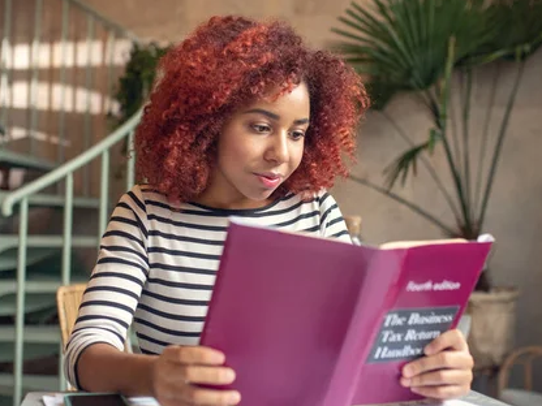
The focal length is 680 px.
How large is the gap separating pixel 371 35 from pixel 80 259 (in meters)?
2.41

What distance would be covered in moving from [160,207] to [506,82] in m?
2.62

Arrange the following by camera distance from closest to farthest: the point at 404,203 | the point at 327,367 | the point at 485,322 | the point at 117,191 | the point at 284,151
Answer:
the point at 327,367, the point at 284,151, the point at 485,322, the point at 404,203, the point at 117,191

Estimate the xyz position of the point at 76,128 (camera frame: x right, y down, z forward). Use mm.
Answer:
(-1302, -501, 4576)

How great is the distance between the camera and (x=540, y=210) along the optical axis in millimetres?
3305

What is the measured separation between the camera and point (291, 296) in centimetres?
70

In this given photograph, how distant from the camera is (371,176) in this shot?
375 centimetres

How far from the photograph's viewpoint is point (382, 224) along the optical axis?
12.2 feet

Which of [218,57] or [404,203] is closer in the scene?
[218,57]

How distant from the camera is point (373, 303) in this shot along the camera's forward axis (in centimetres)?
72

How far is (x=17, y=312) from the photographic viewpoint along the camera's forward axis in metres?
2.71

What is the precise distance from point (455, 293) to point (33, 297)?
3.14 metres

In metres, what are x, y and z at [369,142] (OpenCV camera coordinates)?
(0.55, -0.34, 3.76)

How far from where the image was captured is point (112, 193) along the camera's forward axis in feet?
14.4

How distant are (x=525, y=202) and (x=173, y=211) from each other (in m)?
2.53

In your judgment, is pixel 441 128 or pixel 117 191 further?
pixel 117 191

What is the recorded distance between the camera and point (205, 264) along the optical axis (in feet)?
4.03

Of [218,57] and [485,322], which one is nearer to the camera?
[218,57]

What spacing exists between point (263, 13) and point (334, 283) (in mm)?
3602

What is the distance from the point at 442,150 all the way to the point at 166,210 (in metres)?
2.54

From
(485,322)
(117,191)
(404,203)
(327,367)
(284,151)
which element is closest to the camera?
(327,367)

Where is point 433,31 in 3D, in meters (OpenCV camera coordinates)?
(0.71, -0.75, 2.95)

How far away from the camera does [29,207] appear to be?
4324 mm
